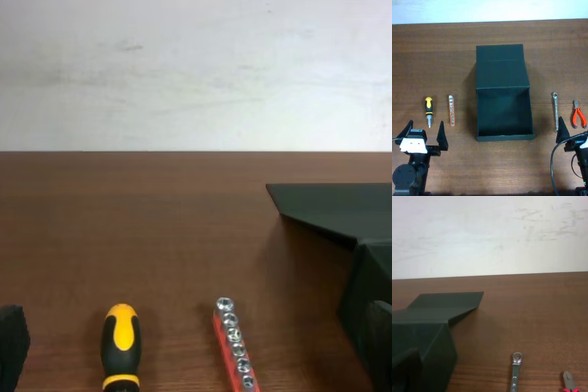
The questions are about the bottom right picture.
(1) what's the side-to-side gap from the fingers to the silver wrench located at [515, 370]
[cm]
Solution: From here, 1.4 cm right.
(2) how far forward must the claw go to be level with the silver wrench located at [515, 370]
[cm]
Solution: The silver wrench located at [515, 370] is 14.8 cm ahead.
